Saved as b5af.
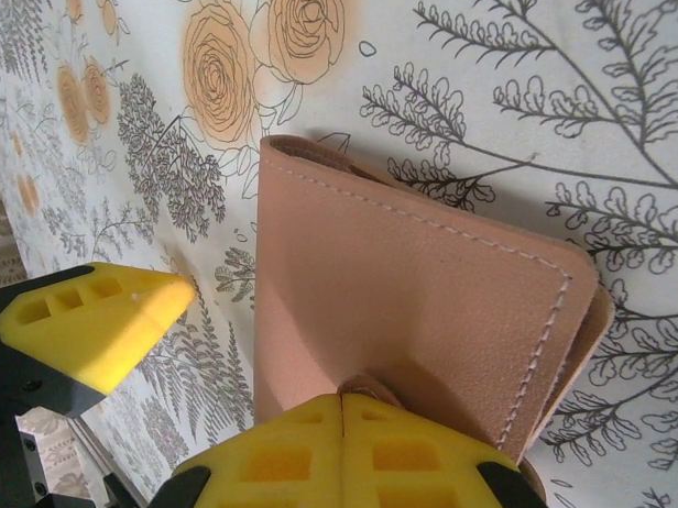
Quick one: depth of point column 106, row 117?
Roughly 19.8 cm
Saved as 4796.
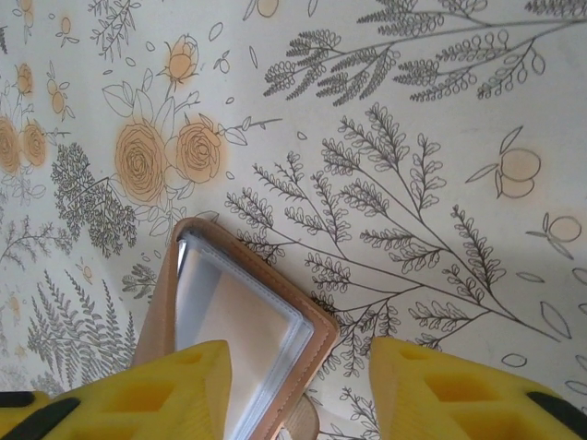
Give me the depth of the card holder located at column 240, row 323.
Roughly 14.0 cm
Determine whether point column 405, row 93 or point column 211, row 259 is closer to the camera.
Point column 405, row 93
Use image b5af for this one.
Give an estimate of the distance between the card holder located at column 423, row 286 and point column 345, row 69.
Roughly 5.1 cm
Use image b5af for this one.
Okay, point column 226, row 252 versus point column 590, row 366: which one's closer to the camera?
Point column 590, row 366
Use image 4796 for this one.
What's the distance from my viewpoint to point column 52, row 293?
Roughly 25.5 cm
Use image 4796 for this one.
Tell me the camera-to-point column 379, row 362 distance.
Roughly 8.4 cm
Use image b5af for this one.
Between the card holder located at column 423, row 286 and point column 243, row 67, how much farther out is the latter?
Roughly 4.1 cm
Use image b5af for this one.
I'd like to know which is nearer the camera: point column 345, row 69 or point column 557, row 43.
Point column 557, row 43
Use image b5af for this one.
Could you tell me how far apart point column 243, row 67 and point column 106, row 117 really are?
Roughly 11.6 cm
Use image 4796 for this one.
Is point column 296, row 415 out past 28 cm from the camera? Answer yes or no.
No
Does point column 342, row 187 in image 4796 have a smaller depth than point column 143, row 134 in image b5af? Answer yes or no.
Yes
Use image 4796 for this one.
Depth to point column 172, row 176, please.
Roughly 16.9 cm
